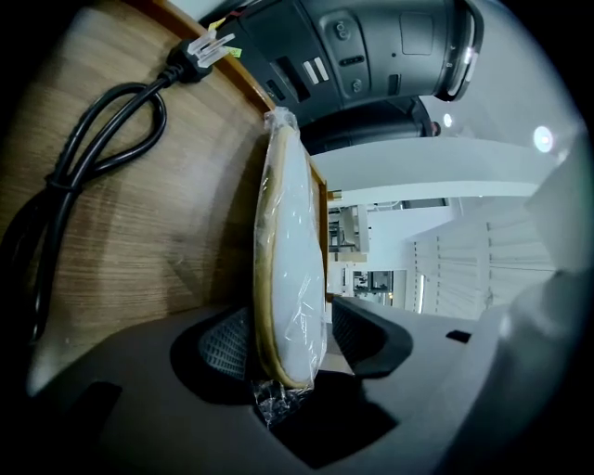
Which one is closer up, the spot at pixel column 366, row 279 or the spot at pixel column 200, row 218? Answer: the spot at pixel column 200, row 218
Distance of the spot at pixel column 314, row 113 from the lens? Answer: 544 mm
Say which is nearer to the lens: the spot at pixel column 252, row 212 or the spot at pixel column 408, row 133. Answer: the spot at pixel column 252, row 212
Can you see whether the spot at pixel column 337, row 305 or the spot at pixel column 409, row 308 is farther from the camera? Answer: the spot at pixel column 409, row 308
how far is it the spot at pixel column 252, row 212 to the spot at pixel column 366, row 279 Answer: 5742 mm
